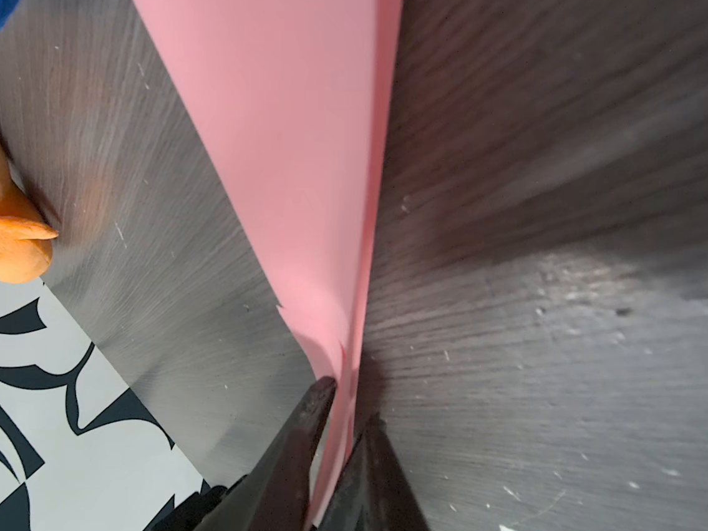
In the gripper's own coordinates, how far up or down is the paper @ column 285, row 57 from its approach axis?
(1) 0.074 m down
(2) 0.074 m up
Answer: 2
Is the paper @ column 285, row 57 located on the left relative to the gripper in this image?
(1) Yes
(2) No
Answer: 1
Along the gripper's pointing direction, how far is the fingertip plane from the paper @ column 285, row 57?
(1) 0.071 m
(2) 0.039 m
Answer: 2
